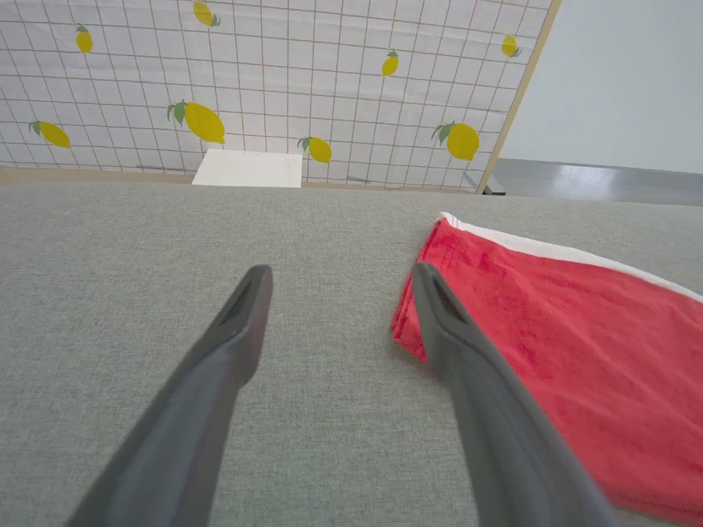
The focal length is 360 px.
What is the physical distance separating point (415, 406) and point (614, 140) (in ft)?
4.023

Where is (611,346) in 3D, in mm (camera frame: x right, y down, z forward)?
(154, 49, 220)

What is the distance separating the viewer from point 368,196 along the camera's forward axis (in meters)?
0.345

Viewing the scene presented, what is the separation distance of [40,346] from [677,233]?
1.768 ft

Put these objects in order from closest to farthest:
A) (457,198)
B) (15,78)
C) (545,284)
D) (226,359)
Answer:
(226,359)
(545,284)
(457,198)
(15,78)

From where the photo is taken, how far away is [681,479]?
16.6cm

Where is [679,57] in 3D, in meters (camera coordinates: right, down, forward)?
(0.845, -0.531, 0.909)

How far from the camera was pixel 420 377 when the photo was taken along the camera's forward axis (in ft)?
0.670

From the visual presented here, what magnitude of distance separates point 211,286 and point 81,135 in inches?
29.85

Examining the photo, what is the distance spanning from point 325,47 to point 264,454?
0.705 metres

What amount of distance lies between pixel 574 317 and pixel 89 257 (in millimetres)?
330

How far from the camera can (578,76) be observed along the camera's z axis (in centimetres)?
92.2

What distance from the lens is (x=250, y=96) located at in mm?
709

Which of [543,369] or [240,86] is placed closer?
[543,369]

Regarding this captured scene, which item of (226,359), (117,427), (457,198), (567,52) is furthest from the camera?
(567,52)

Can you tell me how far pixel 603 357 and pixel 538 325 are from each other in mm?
37

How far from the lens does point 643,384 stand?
201mm

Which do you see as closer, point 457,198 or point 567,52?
point 457,198

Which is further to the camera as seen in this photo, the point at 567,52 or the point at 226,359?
the point at 567,52

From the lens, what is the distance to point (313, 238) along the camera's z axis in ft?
0.931

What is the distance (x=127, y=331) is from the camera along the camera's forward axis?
7.89 inches

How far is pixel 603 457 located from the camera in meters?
0.171

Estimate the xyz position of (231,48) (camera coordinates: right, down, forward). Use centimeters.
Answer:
(-22.8, -40.7, 64.3)
